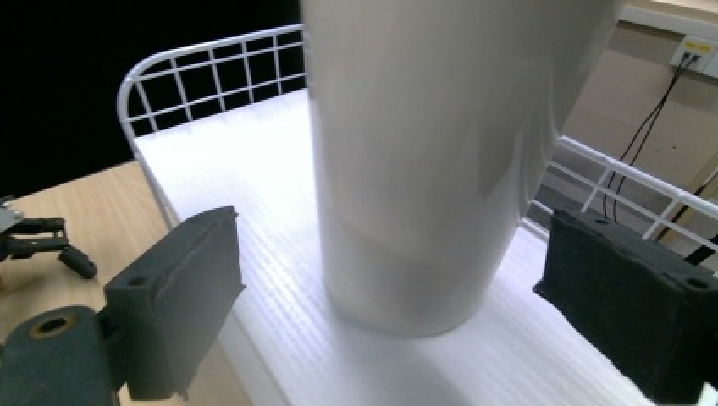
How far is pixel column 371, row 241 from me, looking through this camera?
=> 4.9 inches, roughly.
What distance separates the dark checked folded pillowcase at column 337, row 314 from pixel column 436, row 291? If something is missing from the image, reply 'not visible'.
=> not visible
